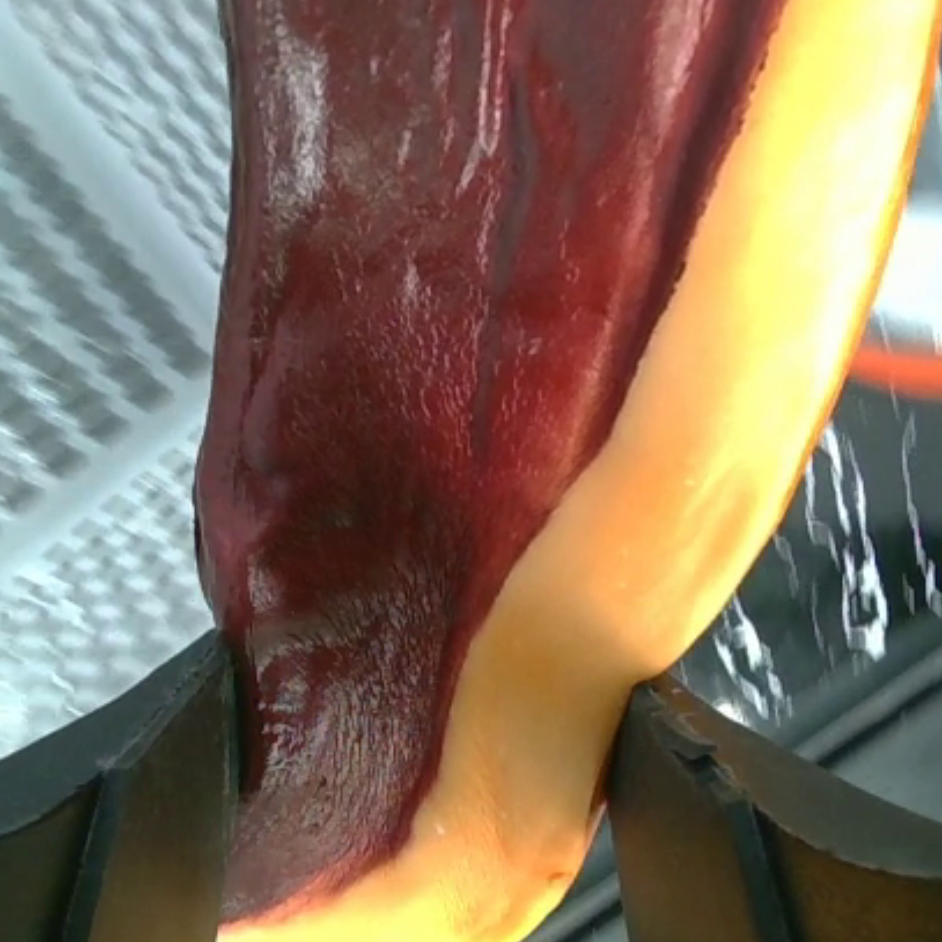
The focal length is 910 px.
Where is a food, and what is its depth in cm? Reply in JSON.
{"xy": [561, 221], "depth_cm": 10.5}
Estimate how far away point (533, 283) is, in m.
0.108
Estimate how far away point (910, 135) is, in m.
0.100
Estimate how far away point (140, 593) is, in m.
0.277
